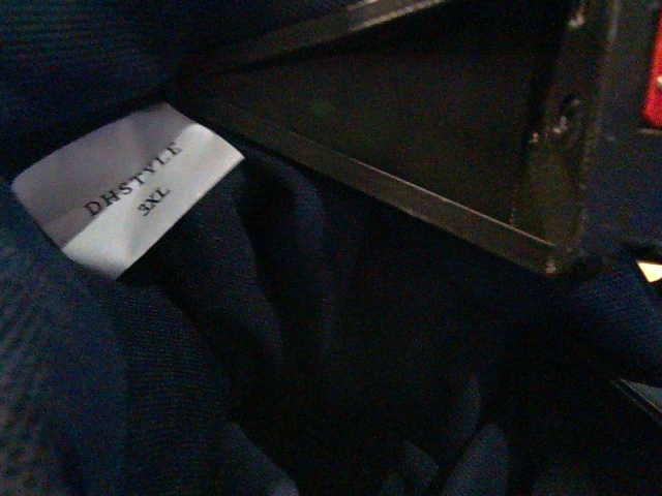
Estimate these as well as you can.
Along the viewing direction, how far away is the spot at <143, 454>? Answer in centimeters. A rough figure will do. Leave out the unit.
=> 7
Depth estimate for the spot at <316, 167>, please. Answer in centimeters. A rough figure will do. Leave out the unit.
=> 8
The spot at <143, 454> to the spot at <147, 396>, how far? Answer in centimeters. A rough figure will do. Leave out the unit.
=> 1
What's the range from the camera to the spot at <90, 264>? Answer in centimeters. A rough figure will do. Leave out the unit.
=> 8
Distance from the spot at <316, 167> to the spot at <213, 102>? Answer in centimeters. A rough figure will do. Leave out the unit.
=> 3
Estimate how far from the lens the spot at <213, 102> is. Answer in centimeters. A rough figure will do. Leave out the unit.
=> 9
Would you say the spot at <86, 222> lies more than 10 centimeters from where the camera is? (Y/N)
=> N
